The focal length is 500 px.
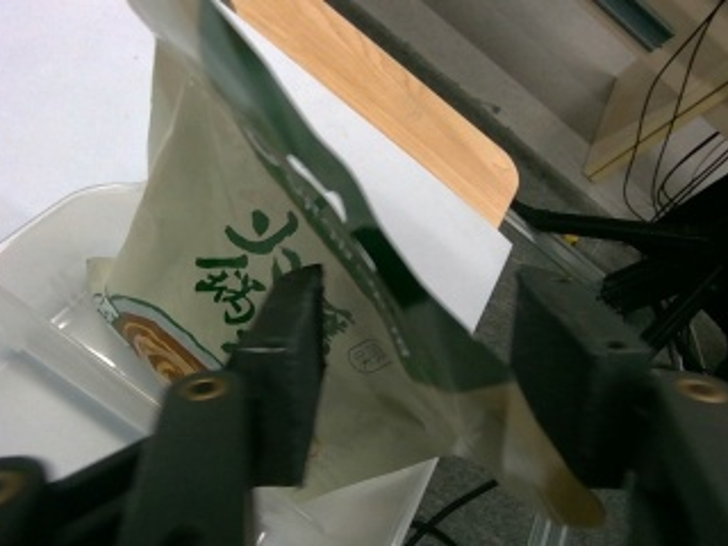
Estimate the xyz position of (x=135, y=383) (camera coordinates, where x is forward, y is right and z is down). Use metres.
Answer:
(0.200, -0.092, 0.045)

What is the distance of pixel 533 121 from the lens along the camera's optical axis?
1.388 m

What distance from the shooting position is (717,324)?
106.5cm

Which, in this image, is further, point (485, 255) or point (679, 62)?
point (679, 62)

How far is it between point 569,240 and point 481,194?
99.9 cm

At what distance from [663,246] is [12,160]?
3.674ft

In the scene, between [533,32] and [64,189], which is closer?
[64,189]

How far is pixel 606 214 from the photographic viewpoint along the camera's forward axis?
135.5 centimetres

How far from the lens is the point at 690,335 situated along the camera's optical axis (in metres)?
1.143

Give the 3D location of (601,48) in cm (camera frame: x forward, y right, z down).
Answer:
(170.1, 83.4, -78.6)

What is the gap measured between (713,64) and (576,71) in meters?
0.574

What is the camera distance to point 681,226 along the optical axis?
99.8 centimetres

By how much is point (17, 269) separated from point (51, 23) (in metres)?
0.150

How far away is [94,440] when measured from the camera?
189mm

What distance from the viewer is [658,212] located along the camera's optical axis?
1361 millimetres

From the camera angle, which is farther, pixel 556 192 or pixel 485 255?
pixel 556 192

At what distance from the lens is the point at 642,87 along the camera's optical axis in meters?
1.401
